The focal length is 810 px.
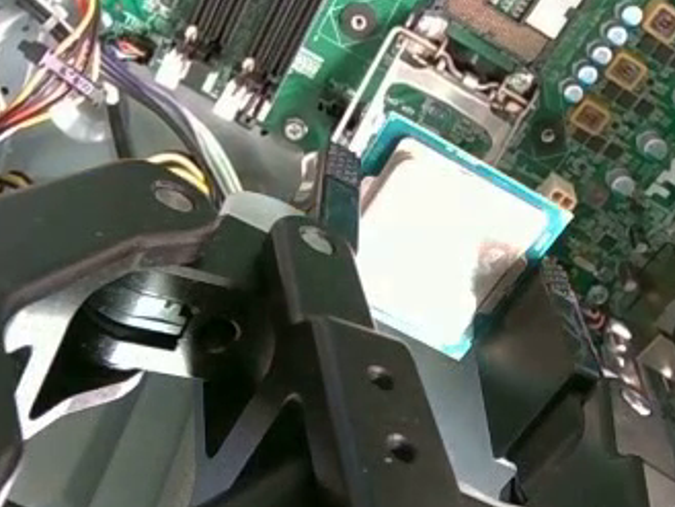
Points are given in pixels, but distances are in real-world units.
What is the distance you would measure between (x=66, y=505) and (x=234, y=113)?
0.14 metres

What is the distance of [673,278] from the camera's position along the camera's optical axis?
0.30 m

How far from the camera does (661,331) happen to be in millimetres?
294

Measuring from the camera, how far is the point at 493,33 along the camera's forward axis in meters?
0.26

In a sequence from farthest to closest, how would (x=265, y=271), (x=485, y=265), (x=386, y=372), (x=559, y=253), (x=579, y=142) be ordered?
(x=559, y=253)
(x=579, y=142)
(x=485, y=265)
(x=265, y=271)
(x=386, y=372)

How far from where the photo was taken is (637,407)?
4.59 inches

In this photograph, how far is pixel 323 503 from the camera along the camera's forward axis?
0.252 feet

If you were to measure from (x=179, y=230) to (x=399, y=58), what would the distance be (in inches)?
7.00

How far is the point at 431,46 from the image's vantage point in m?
0.27

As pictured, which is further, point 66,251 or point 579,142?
point 579,142

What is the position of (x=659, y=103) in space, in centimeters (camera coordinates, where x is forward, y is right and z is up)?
(27.0, 10.9, 5.0)

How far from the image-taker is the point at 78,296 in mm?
93

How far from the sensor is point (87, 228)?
0.10m

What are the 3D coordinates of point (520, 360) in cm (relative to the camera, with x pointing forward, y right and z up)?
(13.7, 3.1, -1.8)

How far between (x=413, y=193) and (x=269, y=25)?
5.48 inches

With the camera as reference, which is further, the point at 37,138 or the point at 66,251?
the point at 37,138

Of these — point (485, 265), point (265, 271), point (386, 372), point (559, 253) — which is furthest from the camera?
point (559, 253)

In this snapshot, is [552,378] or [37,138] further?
[37,138]

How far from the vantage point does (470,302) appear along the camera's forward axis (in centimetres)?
15.4

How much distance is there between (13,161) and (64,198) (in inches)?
9.30

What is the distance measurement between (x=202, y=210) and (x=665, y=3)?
197 mm

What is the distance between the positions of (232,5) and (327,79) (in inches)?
1.51

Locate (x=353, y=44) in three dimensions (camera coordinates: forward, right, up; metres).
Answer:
(0.272, 0.006, 0.069)
